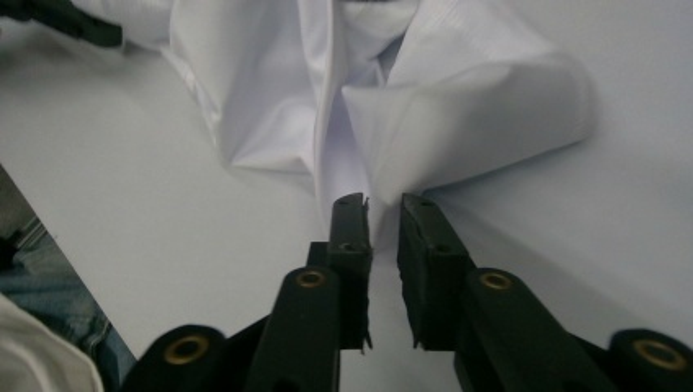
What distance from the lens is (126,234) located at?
18.3 centimetres

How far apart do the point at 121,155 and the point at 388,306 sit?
176 mm

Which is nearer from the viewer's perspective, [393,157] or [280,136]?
[393,157]

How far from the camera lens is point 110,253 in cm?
18.1

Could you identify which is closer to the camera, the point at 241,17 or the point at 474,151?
the point at 474,151

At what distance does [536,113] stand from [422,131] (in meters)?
0.04

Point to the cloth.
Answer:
(458, 115)

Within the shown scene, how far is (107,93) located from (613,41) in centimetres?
28.3

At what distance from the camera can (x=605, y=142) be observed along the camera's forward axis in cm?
13.5

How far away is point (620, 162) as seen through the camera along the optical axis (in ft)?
0.43

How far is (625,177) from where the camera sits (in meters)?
0.13

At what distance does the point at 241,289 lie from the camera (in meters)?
0.15

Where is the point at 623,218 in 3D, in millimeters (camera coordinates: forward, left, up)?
(124, -98, -8)

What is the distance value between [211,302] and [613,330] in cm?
15.1

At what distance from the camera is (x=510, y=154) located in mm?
131

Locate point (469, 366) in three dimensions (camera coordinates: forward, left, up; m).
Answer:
(0.066, -0.023, -0.032)

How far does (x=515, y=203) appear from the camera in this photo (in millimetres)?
136

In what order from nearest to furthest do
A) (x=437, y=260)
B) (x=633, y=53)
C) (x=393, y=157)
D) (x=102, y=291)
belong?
(x=437, y=260) → (x=393, y=157) → (x=633, y=53) → (x=102, y=291)
